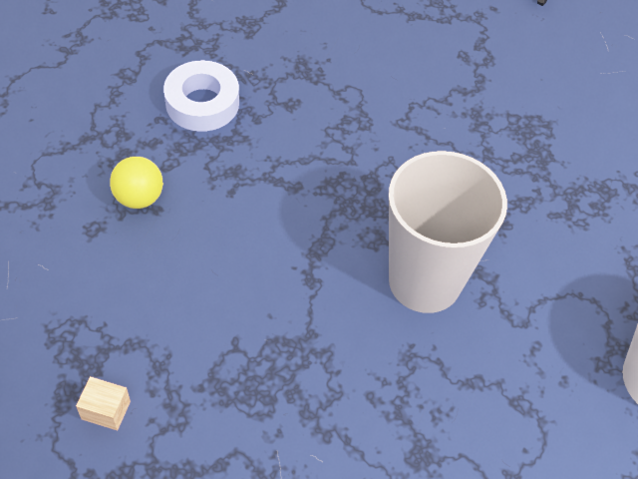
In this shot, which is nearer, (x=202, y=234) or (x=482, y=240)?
(x=482, y=240)

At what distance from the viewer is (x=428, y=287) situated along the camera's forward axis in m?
0.66

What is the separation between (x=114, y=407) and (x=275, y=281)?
6.07 inches

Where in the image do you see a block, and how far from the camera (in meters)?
(103, 403), 0.618 meters

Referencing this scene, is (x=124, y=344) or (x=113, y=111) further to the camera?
(x=113, y=111)

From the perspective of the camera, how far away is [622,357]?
26.80 inches

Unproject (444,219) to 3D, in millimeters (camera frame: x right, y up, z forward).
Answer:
(92, 15, 688)

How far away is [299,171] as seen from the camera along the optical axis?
0.76 meters

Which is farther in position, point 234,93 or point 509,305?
point 234,93

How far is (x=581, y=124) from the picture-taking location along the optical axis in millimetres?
803

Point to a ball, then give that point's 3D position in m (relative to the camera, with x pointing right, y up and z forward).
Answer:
(136, 182), at (-0.137, 0.043, 0.702)

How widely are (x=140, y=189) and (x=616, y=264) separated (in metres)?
0.37

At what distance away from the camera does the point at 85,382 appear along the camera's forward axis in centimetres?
65.0

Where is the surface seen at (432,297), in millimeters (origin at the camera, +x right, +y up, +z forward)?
(81, -42, 669)

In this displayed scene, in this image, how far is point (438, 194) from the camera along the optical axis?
669mm

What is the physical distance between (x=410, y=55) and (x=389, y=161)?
123 mm

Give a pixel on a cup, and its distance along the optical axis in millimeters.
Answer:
(442, 214), 684 millimeters

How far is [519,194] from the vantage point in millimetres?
758

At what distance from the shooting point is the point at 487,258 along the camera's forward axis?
72.2 cm

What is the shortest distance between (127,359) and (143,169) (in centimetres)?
14.4
